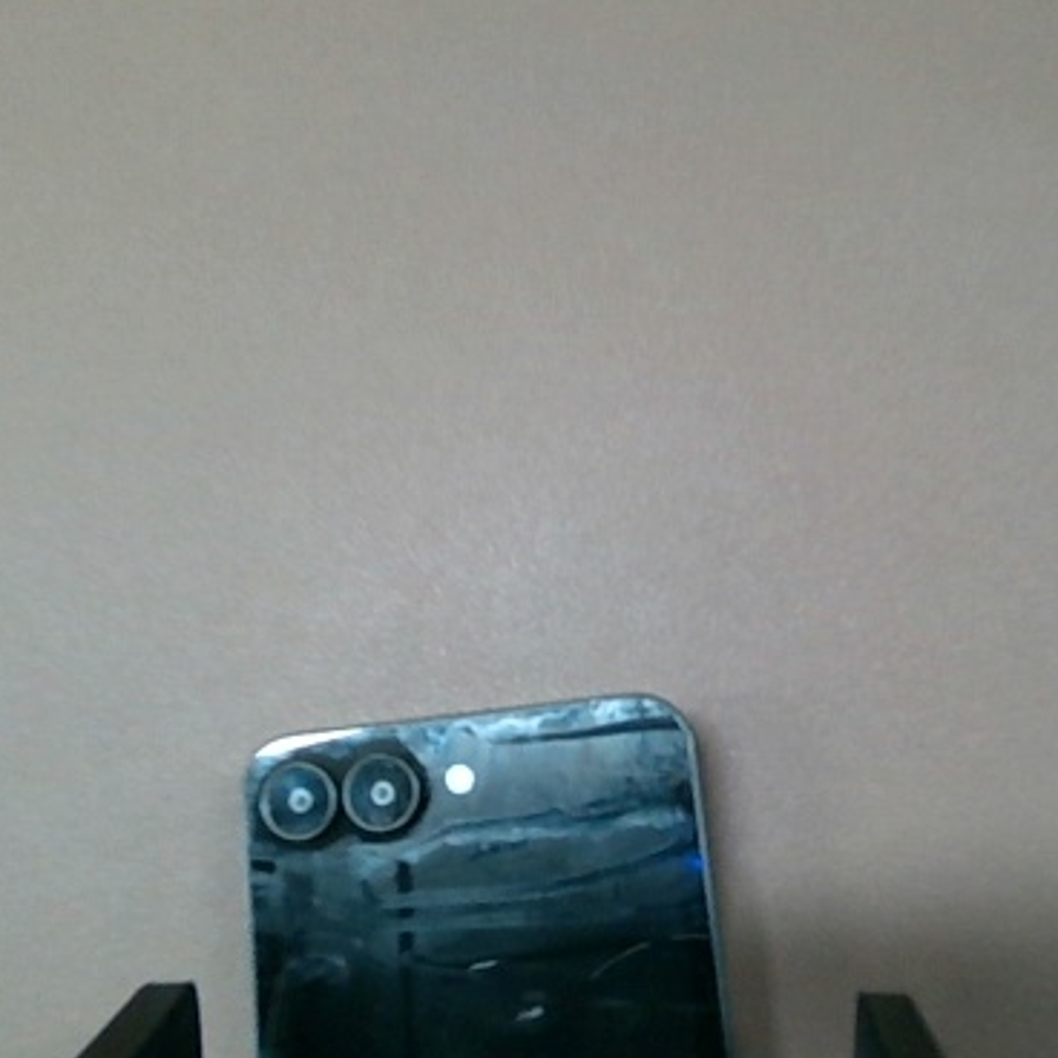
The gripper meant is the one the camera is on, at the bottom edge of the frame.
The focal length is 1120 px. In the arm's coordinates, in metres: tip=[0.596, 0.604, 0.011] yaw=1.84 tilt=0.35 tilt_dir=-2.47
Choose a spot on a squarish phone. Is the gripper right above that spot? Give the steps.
Squarish phone: at (490, 999)
Spot straight below the gripper: (537, 1018)
Error right in the image ≈ -0.007 m
Error up in the image ≈ 0.004 m
Image right, in the arm's axes = (cos(yaw), sin(yaw)) = (cos(1.84), sin(1.84)) = (-0.266, 0.964)
Image up, in the arm's axes = (-sin(yaw), cos(yaw)) = (-0.964, -0.266)
Move = error right * image right + error up * image up = -0.007 * (-0.266, 0.964) + 0.004 * (-0.964, -0.266) = (-0.002, -0.008) m
New position = tip + move = (0.596, 0.604) + (-0.002, -0.008) = (0.594, 0.596) m
Length of the move = sqrt((-0.002)^2 + (-0.008)^2) = 0.008 m
Lined up (within 0.02 m)? 0.008 < 0.02, so yes
